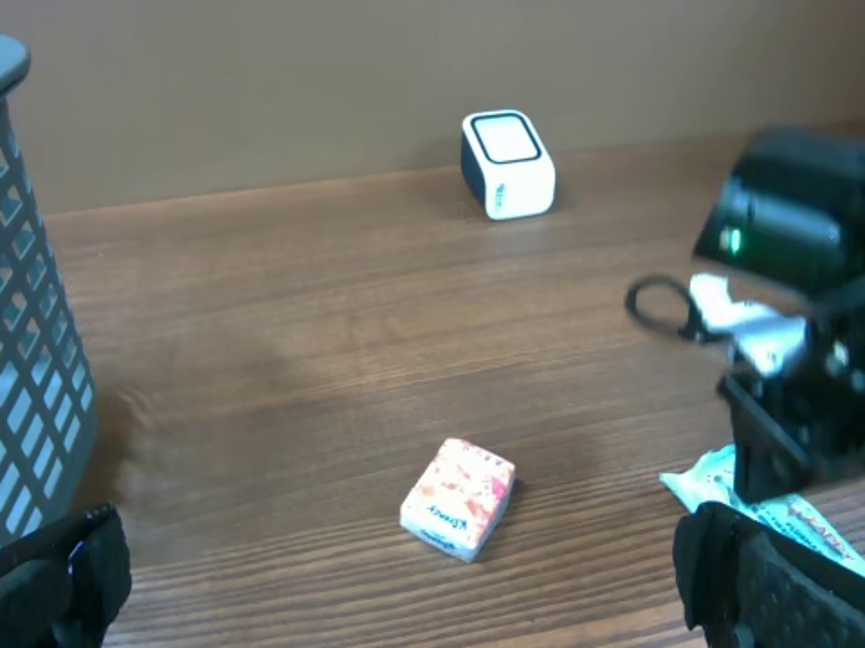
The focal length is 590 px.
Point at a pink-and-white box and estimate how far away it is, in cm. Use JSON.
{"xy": [455, 504], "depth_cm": 39.6}
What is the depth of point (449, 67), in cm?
72.9
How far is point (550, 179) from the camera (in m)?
0.690
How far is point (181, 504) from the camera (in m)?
0.421
